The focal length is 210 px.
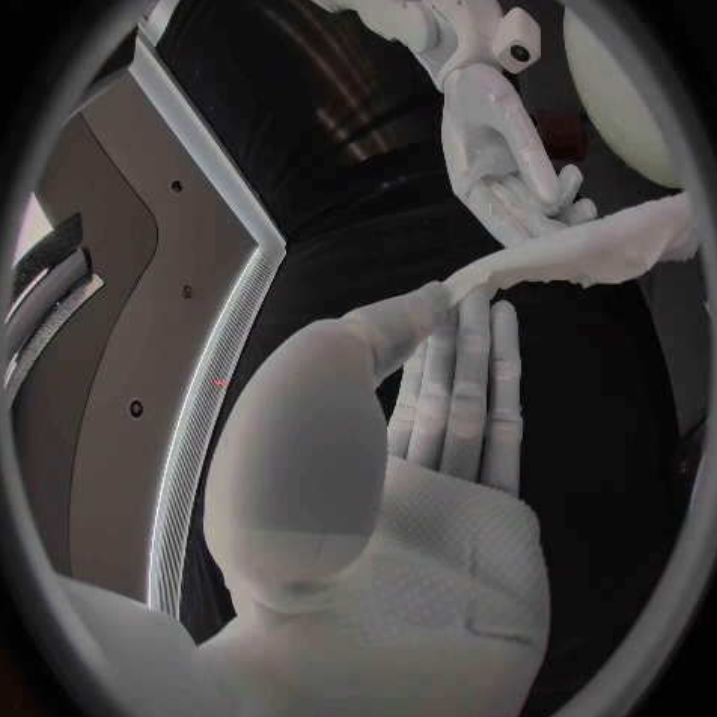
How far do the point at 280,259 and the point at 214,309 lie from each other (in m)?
0.574

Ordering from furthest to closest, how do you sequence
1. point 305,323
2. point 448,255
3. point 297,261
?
point 297,261
point 305,323
point 448,255

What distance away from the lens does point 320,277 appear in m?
1.017

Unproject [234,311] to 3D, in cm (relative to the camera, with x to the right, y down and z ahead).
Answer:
(-74.0, -22.7, 108.2)

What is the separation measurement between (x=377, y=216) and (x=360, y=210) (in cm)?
12.4

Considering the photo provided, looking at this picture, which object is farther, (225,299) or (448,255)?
(225,299)

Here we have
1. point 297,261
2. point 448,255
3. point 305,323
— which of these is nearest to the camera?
point 448,255

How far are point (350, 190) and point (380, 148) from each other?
0.270 metres

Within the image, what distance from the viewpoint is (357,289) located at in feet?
2.758

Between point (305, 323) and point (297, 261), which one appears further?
point (297, 261)

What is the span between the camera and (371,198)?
1.044 meters

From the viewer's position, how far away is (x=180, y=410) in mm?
819

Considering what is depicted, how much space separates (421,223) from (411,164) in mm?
329

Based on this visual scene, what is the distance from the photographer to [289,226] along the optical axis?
1.336m

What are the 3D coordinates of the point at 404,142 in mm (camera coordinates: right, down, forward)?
(229, -887, 813)

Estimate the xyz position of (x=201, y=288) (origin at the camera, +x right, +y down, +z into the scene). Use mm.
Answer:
(-871, -311, 916)

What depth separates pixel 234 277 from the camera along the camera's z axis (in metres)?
1.083

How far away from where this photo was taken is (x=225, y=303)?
1.037m

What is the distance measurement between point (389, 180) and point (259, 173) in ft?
2.876

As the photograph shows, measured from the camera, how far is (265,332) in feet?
3.492

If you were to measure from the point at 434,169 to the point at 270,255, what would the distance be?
1.115 m

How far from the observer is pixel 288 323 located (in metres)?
0.987
